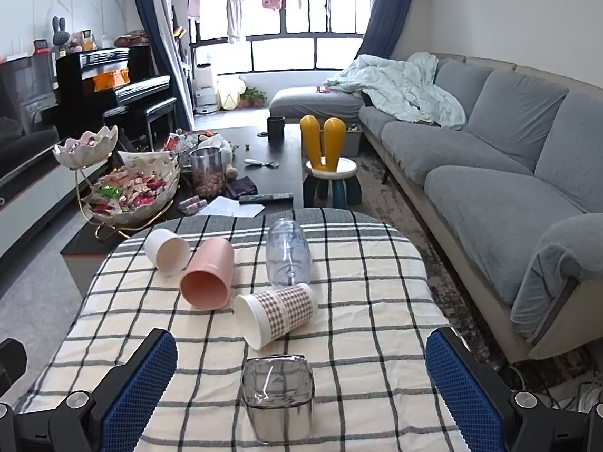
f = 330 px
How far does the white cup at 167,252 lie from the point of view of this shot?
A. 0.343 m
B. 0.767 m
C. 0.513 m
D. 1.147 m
C.
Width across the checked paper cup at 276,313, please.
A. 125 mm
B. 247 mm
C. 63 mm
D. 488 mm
C.
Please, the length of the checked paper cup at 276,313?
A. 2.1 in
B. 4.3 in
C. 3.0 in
B.
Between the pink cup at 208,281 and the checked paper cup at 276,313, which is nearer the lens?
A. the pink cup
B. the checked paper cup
B.
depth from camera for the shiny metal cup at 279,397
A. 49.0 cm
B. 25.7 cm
B.
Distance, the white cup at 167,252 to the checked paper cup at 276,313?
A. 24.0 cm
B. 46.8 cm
A.
